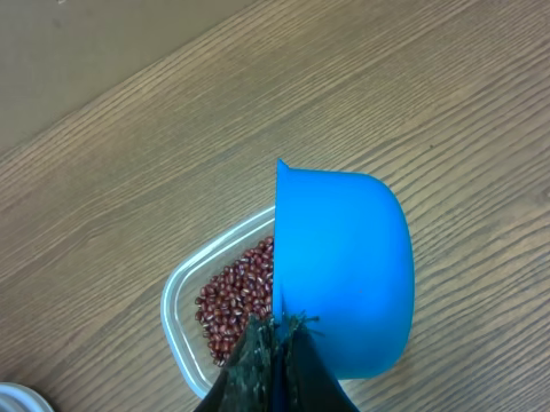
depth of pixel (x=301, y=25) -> 43.2 cm
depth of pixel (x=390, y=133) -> 36.5 cm
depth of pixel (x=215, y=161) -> 39.6 cm
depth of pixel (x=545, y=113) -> 33.9 cm
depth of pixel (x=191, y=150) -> 40.7 cm
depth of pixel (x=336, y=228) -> 10.7 cm
